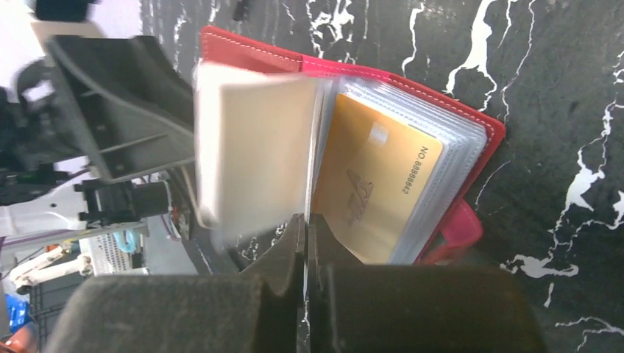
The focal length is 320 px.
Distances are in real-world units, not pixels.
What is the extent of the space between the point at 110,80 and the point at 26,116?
95 millimetres

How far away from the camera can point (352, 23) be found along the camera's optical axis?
0.201 metres

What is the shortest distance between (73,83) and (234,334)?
24.5cm

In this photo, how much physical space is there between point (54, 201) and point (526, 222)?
0.568m

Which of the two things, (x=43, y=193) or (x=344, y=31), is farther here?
(x=43, y=193)

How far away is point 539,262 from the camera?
0.136 m

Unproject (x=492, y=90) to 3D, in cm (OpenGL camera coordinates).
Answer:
(8.0, 4.0, -14.1)

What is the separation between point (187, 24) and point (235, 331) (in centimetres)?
49.0

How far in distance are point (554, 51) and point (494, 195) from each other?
2.47 inches

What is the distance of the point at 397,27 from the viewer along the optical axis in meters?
0.176

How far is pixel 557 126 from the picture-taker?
125mm

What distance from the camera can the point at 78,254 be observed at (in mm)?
1363

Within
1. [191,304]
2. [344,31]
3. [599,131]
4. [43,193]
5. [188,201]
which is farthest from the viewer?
[188,201]

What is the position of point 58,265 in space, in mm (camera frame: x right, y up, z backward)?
(-1059, -359, -1314)

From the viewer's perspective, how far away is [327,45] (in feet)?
0.726

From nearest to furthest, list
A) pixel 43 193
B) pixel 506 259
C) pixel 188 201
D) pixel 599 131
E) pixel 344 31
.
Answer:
pixel 599 131, pixel 506 259, pixel 344 31, pixel 43 193, pixel 188 201

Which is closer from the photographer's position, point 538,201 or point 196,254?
point 538,201

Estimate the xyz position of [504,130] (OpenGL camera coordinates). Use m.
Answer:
(0.084, 0.022, -0.139)

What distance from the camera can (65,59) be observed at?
0.200 m

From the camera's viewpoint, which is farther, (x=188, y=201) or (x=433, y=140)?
(x=188, y=201)

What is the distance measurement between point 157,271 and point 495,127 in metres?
0.917

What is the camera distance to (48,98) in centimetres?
24.4

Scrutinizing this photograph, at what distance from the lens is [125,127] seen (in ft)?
0.727
